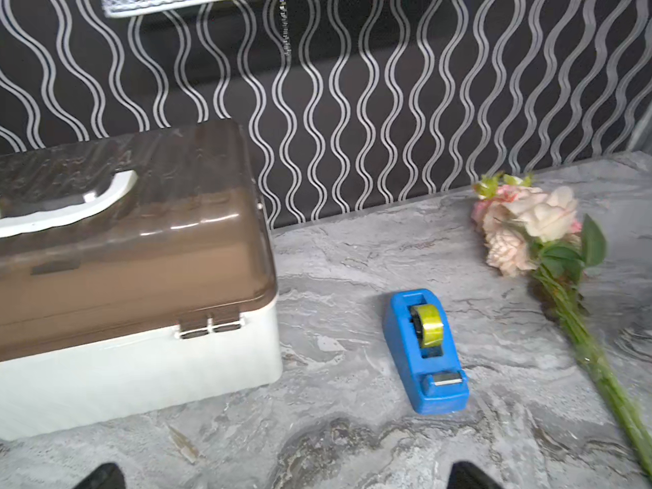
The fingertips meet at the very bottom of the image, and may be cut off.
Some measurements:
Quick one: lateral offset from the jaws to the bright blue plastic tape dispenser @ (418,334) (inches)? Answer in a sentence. Lining my fingers up with the bright blue plastic tape dispenser @ (418,334) takes a sideways move of 5.3 in to the right.
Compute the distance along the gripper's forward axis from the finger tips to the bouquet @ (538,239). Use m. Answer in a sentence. Along the gripper's pointing direction, the bouquet @ (538,239) lies ahead of the fingertips by 0.325 m.
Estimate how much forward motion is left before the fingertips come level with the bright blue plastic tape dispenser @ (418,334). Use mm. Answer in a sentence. To be level with the bright blue plastic tape dispenser @ (418,334), the gripper must still advance 229 mm.
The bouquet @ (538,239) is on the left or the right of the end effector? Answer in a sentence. The bouquet @ (538,239) is positioned to the gripper's right.
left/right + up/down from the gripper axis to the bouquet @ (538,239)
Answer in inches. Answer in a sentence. To line the gripper up with the bouquet @ (538,239) in its own frame, it should move 11.9 in to the right and 2.0 in down.
